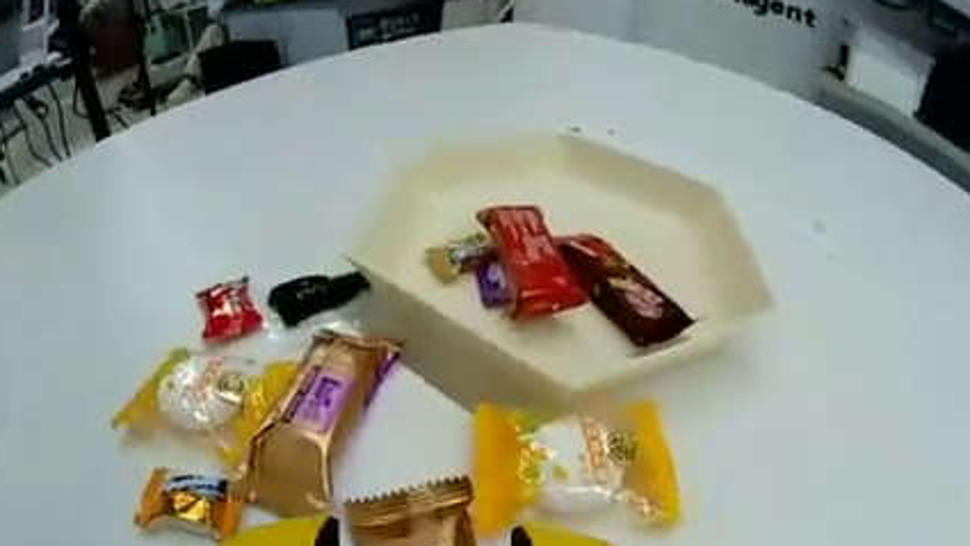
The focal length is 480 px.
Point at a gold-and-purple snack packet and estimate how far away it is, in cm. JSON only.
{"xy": [300, 442], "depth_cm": 16.0}
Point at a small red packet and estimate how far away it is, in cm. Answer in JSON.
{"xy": [229, 307], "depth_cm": 22.7}
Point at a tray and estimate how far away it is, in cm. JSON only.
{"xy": [450, 330], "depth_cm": 19.1}
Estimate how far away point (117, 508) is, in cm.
15.2
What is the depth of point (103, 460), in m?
0.17
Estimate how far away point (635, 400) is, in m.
0.18
